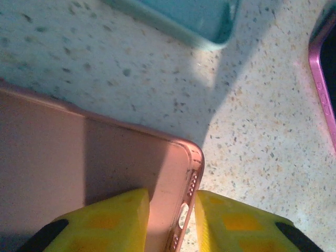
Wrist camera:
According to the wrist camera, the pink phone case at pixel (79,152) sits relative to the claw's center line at 1.2 inches up.
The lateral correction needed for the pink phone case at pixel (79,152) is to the left.
